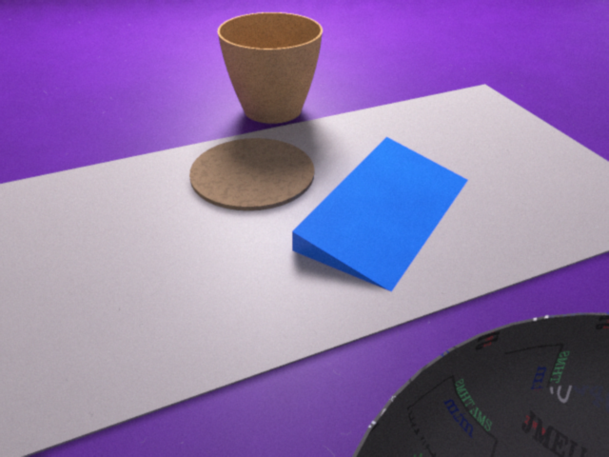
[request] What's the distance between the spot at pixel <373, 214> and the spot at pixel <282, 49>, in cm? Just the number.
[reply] 16.7
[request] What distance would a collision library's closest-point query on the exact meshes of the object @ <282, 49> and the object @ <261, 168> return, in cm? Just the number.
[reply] 3.2
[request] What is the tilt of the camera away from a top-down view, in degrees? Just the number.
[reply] 51
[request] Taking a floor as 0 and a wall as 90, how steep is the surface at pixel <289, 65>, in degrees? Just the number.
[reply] 81
